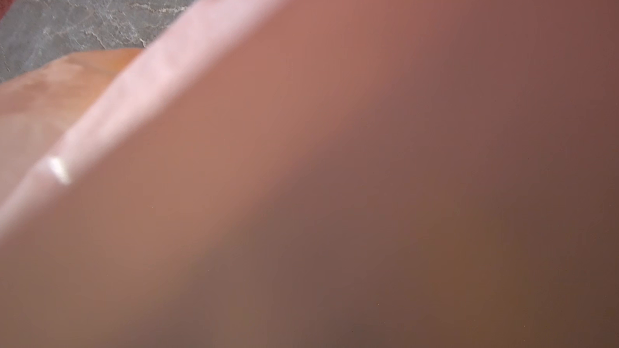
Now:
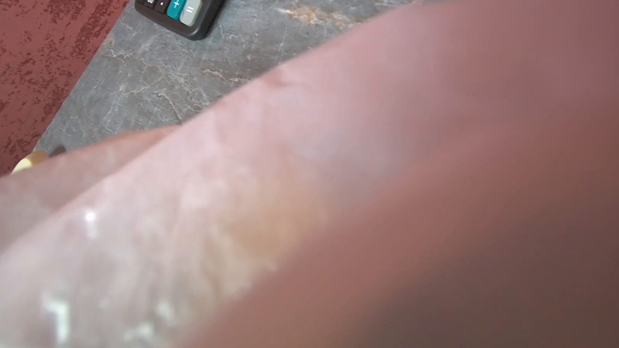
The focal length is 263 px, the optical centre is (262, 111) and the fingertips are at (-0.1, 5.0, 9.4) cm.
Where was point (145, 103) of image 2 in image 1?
[71, 43]
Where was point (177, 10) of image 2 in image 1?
out of view
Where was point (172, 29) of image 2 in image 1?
out of view
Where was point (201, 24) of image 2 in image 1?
out of view
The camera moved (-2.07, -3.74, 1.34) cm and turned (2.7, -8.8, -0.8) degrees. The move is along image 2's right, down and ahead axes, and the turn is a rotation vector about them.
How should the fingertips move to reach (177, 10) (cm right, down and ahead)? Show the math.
Same point in image 1: out of view, so can't triangulate
Estimated depth ≈ 21.4 cm
Right of the camera ≈ -6.9 cm
Down from the camera ≈ -7.7 cm
From the fingertips = (right, down, depth) - fingertips = (-6.9, -7.7, 21.4) - (-0.1, 5.0, 9.4) = (-6.8, -12.7, 12.0) cm
Between the fingers? no
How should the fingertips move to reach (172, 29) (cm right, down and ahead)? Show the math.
Same point in image 1: out of view, so can't triangulate
Estimated depth ≈ 21.8 cm
Right of the camera ≈ -7.5 cm
Down from the camera ≈ -6.4 cm
From the fingertips = (right, down, depth) - fingertips = (-7.5, -6.4, 21.8) - (-0.1, 5.0, 9.4) = (-7.4, -11.4, 12.4) cm
Between the fingers? no
